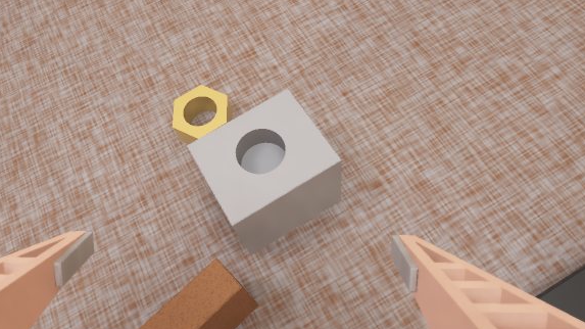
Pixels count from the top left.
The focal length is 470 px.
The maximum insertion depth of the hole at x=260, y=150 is 0.7in.
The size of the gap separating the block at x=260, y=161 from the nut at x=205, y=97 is 1.0in.
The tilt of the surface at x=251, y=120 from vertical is 90 degrees.
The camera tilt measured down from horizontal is 65 degrees.
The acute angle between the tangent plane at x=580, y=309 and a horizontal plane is 0 degrees.
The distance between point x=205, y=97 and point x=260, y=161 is 3.3in.
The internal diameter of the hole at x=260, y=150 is 1.1in.
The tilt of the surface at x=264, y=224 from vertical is 0 degrees.
